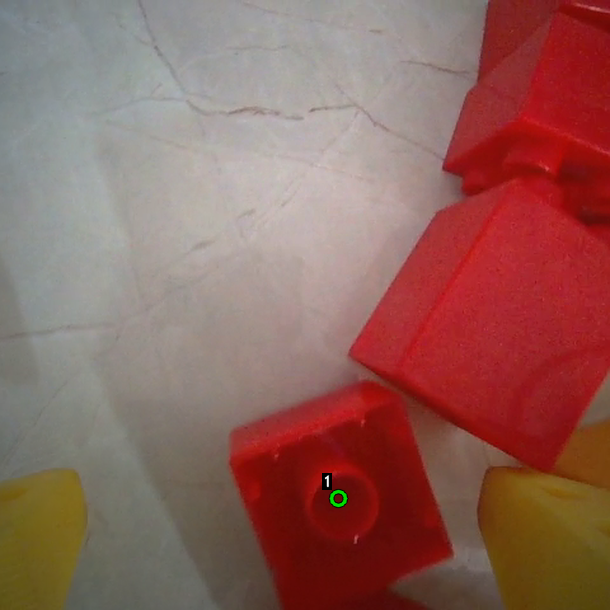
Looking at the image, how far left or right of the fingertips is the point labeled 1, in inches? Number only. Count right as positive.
0.4
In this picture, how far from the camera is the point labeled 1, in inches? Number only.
3.5
